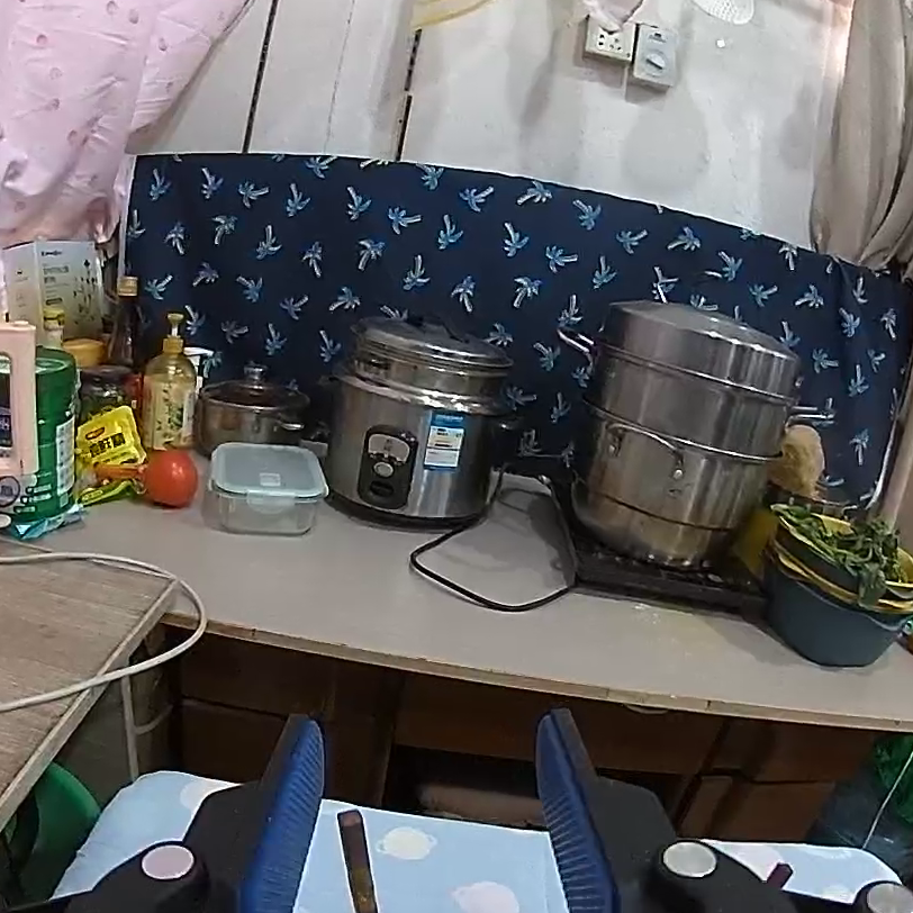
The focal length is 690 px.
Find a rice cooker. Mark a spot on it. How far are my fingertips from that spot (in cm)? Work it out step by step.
Where the fingertips would meet: pixel (426, 728), depth ≈ 13.1 cm
Rice cooker: pixel (419, 432), depth ≈ 89.4 cm
Forward = object depth - fingertip depth = 89.4 - 13.1 = 76.3 cm
Right of the fingertips ≈ -0.9 cm
Down from the fingertips ≈ -18.5 cm
Total distance = √(forward² + right² + down²) = √(76.3² + (-0.9)² + (-18.5)²) = 78.5 cm
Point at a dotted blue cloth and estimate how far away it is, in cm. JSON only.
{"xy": [425, 876], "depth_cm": 45.9}
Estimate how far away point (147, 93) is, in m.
0.901
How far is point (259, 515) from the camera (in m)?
0.841
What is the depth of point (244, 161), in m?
1.020
